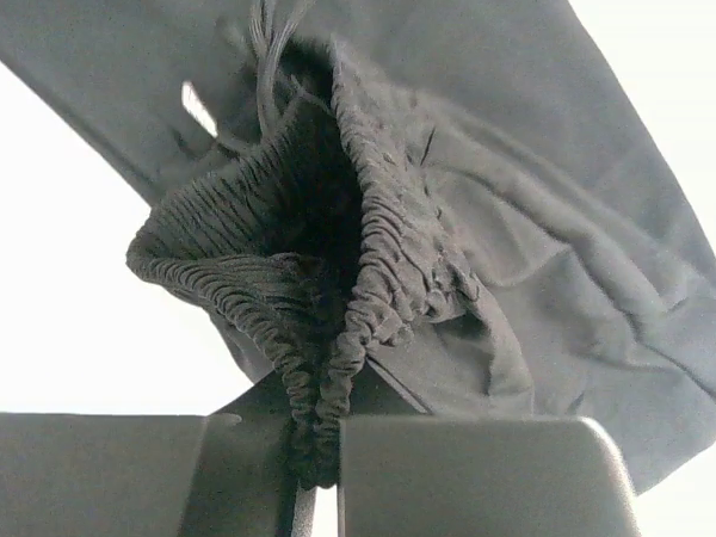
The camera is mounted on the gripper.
Q: Which is closer to where the photo was taken from, the point at (x=306, y=16) or the point at (x=656, y=499)?
A: Closer: the point at (x=306, y=16)
Q: ok so the point at (x=414, y=432) and the point at (x=306, y=129), which one is further away from the camera in this shot
A: The more distant is the point at (x=306, y=129).
Q: Is the point at (x=24, y=214) in excess of 300 mm from the lens?
A: No.
